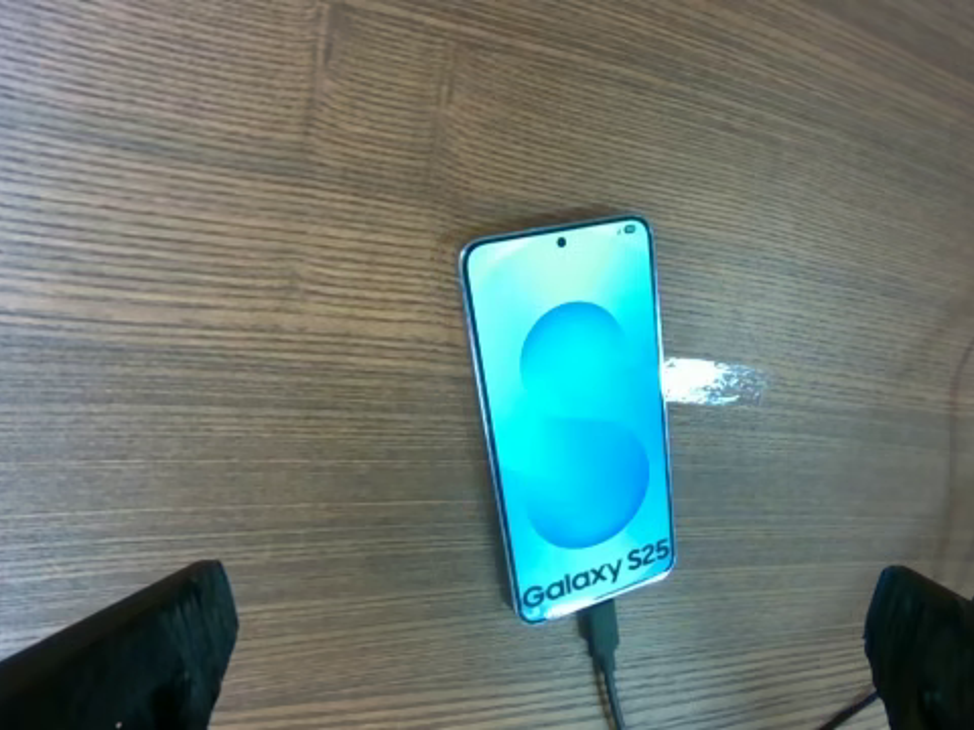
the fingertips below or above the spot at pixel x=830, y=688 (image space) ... above
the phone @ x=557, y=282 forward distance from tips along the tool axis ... 140 mm
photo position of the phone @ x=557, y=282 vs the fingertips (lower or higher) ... higher
